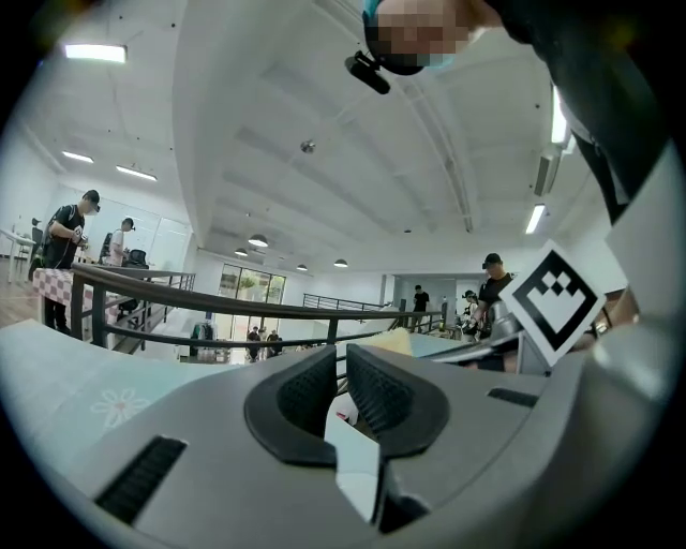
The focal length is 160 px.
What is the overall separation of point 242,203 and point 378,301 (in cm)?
552.7

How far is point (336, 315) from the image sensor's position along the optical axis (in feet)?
3.871

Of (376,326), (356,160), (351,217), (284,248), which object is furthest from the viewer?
(284,248)

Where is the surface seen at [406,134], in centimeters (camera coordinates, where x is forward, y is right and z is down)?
(199.6, 104.5, -211.0)

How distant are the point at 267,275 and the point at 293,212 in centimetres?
281.8

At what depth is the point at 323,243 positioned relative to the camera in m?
6.892

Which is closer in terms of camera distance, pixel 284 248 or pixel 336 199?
pixel 336 199

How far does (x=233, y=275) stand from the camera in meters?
5.607

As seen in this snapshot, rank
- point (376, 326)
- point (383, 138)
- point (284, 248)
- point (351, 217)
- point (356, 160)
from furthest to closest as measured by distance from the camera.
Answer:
point (284, 248), point (351, 217), point (376, 326), point (356, 160), point (383, 138)

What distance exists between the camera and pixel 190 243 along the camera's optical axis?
3715 millimetres

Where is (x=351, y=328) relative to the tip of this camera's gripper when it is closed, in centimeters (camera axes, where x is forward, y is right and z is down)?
(578.4, 40.1, 222.8)

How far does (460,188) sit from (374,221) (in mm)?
2742

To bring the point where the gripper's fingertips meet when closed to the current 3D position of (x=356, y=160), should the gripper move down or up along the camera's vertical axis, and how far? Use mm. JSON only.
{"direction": "up", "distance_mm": 2158}

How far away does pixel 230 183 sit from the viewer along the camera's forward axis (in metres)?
3.470

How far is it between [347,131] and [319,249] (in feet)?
16.247

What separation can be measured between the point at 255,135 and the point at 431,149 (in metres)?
3.116

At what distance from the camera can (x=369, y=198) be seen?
399.2 cm

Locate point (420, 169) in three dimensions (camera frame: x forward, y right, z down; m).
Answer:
(2.670, 1.569, -1.928)

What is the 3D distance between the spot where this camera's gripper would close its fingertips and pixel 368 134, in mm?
3082

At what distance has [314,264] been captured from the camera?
23.462 ft

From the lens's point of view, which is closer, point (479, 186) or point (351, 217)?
point (479, 186)

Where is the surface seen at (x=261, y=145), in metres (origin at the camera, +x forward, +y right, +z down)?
(2.486, -1.531, -2.391)

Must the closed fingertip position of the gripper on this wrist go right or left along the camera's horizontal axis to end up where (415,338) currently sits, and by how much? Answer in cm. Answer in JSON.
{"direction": "right", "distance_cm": 83.6}

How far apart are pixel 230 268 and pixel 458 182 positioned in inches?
291.86

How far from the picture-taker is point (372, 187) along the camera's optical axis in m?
3.506

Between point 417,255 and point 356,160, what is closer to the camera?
point 356,160

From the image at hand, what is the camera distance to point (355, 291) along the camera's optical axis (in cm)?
603.3
